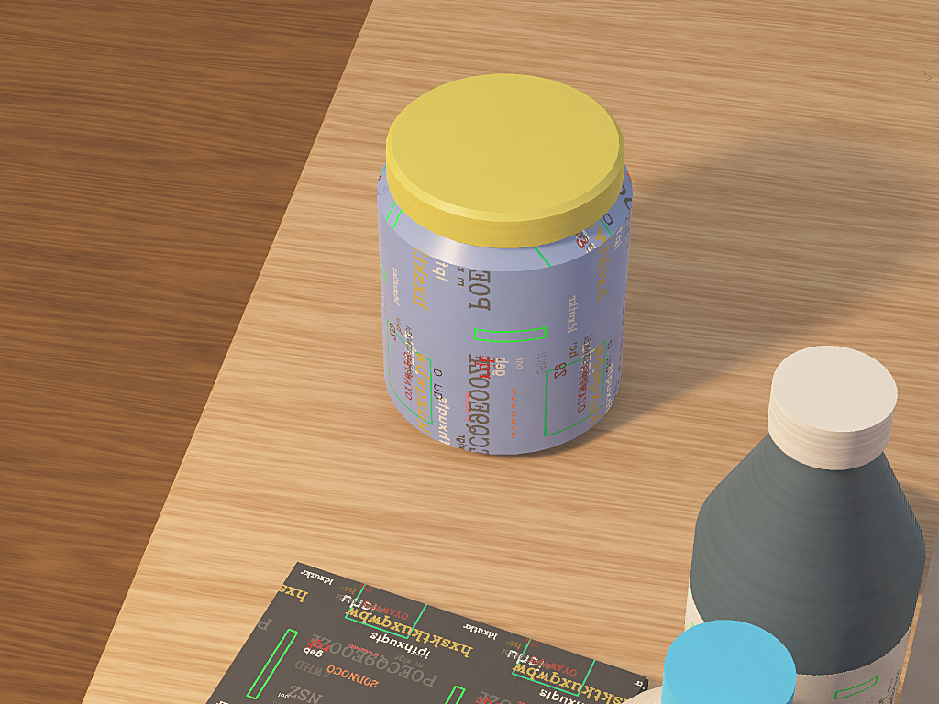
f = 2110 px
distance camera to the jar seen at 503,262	680 millimetres
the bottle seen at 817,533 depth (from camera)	518 millimetres
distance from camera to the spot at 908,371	777 millimetres
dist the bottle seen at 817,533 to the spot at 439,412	236 millimetres
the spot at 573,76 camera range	912 millimetres
